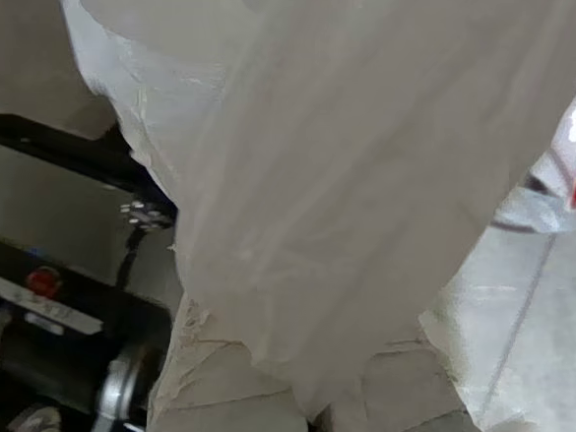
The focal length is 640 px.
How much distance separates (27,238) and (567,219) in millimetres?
560

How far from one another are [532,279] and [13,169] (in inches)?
22.24

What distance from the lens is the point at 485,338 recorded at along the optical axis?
777 millimetres

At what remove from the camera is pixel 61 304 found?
600 mm

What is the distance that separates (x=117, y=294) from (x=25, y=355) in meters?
0.18

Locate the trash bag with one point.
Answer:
(344,146)

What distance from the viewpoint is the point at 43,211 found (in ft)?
1.85

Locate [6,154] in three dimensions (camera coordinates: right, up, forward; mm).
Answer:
(-255, 55, 554)

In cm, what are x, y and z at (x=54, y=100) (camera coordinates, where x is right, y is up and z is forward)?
(-30.7, 15.1, 80.7)

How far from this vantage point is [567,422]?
787 mm

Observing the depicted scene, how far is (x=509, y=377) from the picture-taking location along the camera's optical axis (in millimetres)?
786

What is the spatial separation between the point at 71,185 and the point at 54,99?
1.020 feet

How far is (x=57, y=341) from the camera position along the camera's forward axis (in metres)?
0.64

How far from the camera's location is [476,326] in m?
0.78

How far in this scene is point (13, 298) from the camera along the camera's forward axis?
61.4cm
